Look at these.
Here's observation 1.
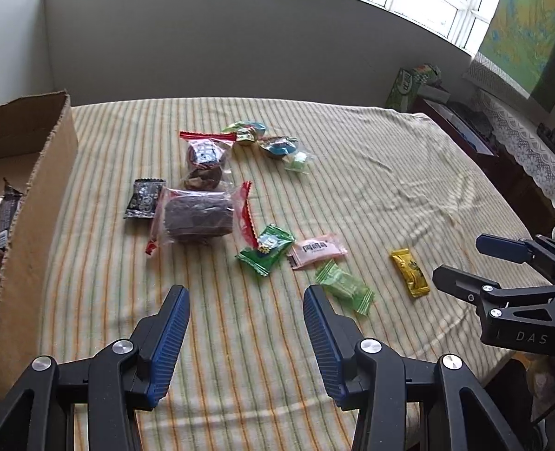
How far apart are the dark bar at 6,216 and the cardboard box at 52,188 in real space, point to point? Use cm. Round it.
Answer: 5 cm
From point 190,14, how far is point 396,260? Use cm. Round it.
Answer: 71 cm
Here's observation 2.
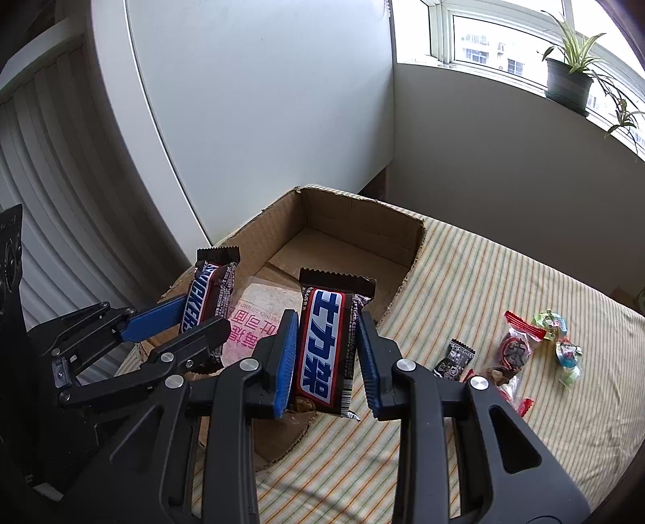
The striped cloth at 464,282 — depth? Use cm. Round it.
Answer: 24 cm
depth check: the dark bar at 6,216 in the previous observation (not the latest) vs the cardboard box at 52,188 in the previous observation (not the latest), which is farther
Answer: the cardboard box
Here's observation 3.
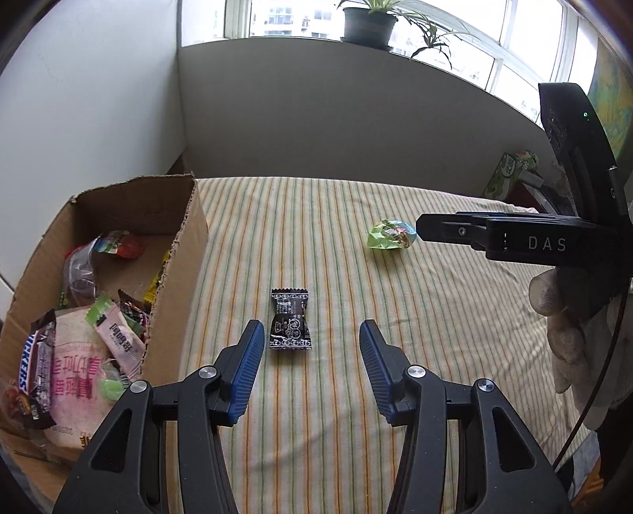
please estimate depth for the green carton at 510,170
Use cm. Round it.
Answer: 64 cm
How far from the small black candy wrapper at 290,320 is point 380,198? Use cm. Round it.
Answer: 19 cm
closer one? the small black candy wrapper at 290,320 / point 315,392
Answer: point 315,392
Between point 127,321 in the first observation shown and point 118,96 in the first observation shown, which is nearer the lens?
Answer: point 127,321 in the first observation shown
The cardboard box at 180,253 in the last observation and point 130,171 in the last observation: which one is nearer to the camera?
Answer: the cardboard box at 180,253 in the last observation
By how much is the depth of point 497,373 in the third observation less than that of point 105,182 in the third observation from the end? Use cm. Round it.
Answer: 6 cm
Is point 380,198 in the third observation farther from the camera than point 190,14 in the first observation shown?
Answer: no
